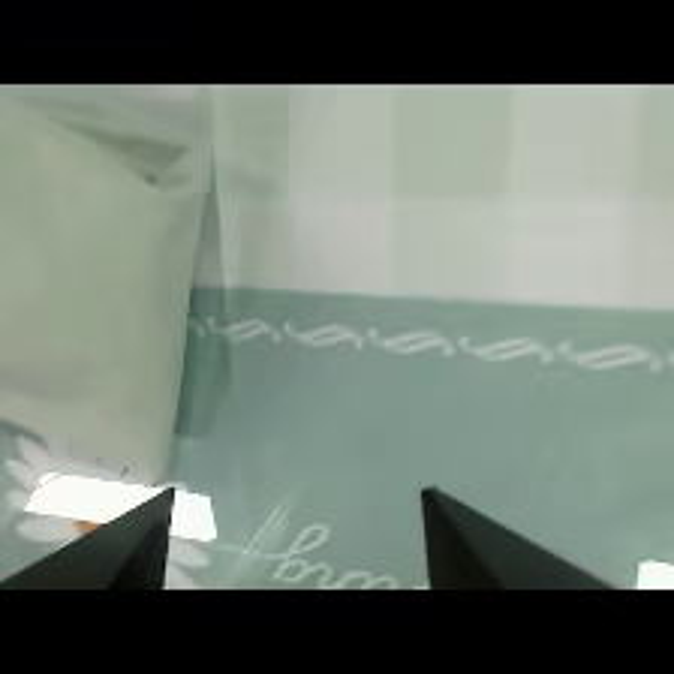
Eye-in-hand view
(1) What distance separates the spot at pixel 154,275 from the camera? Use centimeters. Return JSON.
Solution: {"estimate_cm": 30.5}
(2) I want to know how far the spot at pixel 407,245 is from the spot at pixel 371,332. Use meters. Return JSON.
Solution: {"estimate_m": 0.038}
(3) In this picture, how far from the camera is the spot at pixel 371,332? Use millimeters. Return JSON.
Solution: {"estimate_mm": 281}
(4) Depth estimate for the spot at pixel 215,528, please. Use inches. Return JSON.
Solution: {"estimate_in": 13.3}
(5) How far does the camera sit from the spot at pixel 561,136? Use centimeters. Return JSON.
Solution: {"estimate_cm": 23.9}
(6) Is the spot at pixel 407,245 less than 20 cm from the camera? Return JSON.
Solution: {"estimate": false}
